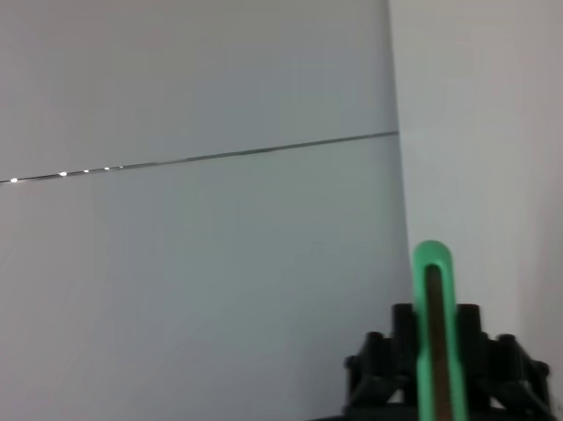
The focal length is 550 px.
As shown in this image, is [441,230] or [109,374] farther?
[109,374]

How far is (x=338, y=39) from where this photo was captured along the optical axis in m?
0.699

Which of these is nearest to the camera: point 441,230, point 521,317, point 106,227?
point 521,317

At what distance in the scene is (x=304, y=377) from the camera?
0.783 m

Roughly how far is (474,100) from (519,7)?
103 mm

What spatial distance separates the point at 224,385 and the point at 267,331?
9.8 centimetres

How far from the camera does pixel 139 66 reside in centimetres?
68.0

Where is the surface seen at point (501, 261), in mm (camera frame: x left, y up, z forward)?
(-194, -45, 488)

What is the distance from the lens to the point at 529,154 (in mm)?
418

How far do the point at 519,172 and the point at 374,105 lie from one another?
31.1 centimetres

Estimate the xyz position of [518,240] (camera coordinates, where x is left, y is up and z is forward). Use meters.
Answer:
(-0.193, -0.024, 0.452)

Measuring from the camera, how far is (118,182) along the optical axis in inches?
27.80

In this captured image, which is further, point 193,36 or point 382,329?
point 382,329

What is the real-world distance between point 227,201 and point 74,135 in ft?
0.672

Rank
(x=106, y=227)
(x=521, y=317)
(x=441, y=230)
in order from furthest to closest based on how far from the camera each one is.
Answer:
1. (x=106, y=227)
2. (x=441, y=230)
3. (x=521, y=317)

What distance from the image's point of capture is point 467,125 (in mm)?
513

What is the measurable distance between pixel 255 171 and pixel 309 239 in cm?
11.8

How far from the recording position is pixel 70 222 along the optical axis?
710mm

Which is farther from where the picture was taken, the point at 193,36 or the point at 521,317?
the point at 193,36

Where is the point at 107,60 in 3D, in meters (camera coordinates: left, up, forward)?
(0.210, 0.181, 0.675)

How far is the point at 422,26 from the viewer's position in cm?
58.4

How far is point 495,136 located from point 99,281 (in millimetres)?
516

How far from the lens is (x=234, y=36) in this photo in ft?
2.243
